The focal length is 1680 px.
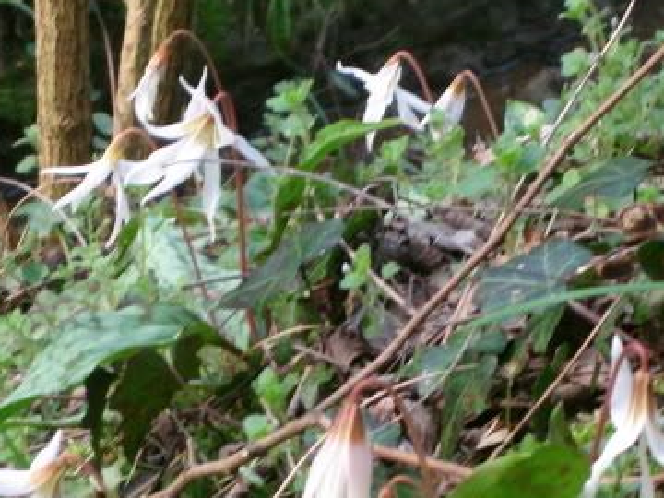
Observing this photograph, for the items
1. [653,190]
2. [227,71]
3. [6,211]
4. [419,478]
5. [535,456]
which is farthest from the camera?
[227,71]

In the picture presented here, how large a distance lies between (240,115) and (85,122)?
2.79 m

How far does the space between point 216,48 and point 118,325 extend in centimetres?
426

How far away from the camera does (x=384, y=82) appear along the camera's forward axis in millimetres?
2532

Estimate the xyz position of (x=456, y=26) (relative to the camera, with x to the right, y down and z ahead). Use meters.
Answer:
(0.48, -0.86, 6.67)

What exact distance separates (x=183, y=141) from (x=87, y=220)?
3.70ft

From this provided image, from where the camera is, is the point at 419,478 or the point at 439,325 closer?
the point at 419,478

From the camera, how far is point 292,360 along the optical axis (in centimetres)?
242

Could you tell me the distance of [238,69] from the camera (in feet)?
21.0

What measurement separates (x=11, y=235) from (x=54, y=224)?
2.23ft

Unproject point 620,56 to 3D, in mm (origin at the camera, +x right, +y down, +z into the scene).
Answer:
(474, -316, 2847)

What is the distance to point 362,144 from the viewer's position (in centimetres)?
595

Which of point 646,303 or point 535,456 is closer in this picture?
point 535,456

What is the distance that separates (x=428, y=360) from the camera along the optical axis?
2145 mm

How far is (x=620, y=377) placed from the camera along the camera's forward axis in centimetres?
159

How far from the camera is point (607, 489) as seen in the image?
1.81 m

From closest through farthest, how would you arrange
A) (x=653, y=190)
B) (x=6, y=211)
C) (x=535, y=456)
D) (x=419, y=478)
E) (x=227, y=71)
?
(x=535, y=456), (x=419, y=478), (x=653, y=190), (x=6, y=211), (x=227, y=71)

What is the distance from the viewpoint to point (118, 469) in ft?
7.80

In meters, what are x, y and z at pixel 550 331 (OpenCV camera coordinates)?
(0.27, 0.10, 2.14)

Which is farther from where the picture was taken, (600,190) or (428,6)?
(428,6)

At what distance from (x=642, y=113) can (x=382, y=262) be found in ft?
1.65

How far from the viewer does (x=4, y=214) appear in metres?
3.70

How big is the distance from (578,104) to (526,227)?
1.51ft
